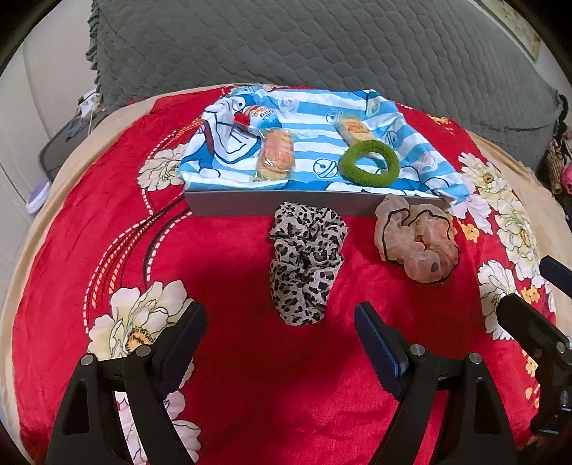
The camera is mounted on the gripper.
Given the red blanket at [250, 376] and the leopard scrunchie at [306, 263], return the one farther from the camera.
the leopard scrunchie
So how far is the spot at [168, 154] from the red blanket at [250, 376]?
299 mm
What is the distance between the spot at [261, 69] and the leopard scrunchie at [306, 263], measured point to point?
556 mm
Which has the larger depth value, the spot at [261, 69] or the spot at [297, 124]?
the spot at [261, 69]
How far away from the viewer does the spot at [424, 337] sit?
150 mm
Tell me if the spot at [249, 165] is nearer to the camera than 390 mm.
yes
